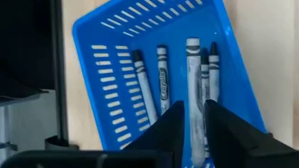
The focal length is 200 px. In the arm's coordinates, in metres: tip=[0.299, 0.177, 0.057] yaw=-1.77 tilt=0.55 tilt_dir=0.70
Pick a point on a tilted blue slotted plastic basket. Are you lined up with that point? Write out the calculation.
Tilted blue slotted plastic basket: pixel (113, 27)
Spot straight below the gripper: (224, 93)
Gap right in the picture: about -0.084 m
Gap up in the picture: about 0.052 m
Picture right, in the arm's axes = (cos(yaw), sin(yaw)) = (cos(-1.77), sin(-1.77)) = (-0.198, -0.980)
Picture up, in the arm's axes = (-sin(yaw), cos(yaw)) = (0.980, -0.198)
Move = gap right * picture right + gap up * picture up = -0.084 * (-0.198, -0.980) + 0.052 * (0.980, -0.198) = (0.068, 0.072) m
Goal = tip + move = (0.299, 0.177) + (0.068, 0.072) = (0.367, 0.249) m
Distance to move = sqrt(0.068^2 + 0.072^2) = 0.099 m
Lined up (within 0.02 m)? 0.099 >= 0.02, so no
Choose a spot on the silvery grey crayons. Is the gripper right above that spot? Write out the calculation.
Silvery grey crayons: pixel (163, 77)
Spot straight below the gripper: (224, 93)
Gap right in the picture: about -0.052 m
Gap up in the picture: about 0.012 m
Picture right, in the arm's axes = (cos(yaw), sin(yaw)) = (cos(-1.77), sin(-1.77)) = (-0.198, -0.980)
Picture up, in the arm's axes = (-sin(yaw), cos(yaw)) = (0.980, -0.198)
Move = gap right * picture right + gap up * picture up = -0.052 * (-0.198, -0.980) + 0.012 * (0.980, -0.198) = (0.022, 0.049) m
Goal = tip + move = (0.299, 0.177) + (0.022, 0.049) = (0.321, 0.226) m
Distance to move = sqrt(0.022^2 + 0.049^2) = 0.054 m
Lined up (within 0.02 m)? 0.054 >= 0.02, so no
